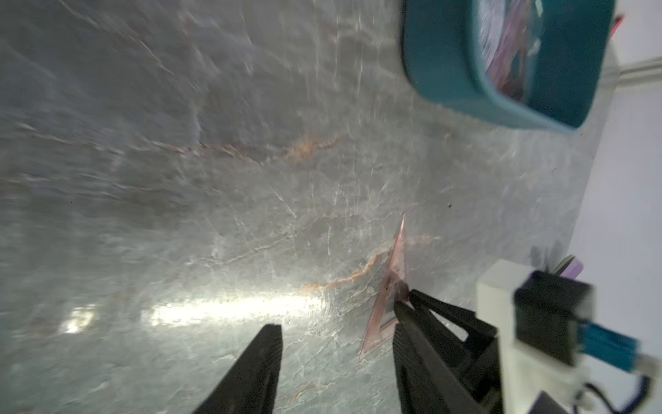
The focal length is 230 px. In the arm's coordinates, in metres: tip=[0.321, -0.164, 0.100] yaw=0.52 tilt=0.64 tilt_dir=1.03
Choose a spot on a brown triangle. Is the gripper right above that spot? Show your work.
Brown triangle: pixel (394, 291)
Where the gripper would land: (270, 264)
Gap right in the picture ≈ 0.123 m
Gap up in the picture ≈ -0.055 m
Picture right, in the arm's axes = (cos(yaw), sin(yaw)) = (cos(0.52), sin(0.52)) = (0.868, 0.497)
Picture up, in the arm's axes = (-sin(yaw), cos(yaw)) = (-0.497, 0.868)
Move = gap right · picture right + gap up · picture up = 0.123 · (0.868, 0.497) + (-0.055) · (-0.497, 0.868) = (0.134, 0.013) m
New position = tip + move = (0.321, -0.164) + (0.134, 0.013) = (0.455, -0.151) m
Length of the move = √(0.134² + 0.013²) = 0.135 m
Lined up (within 0.02 m)? 0.135 ≥ 0.02, so no
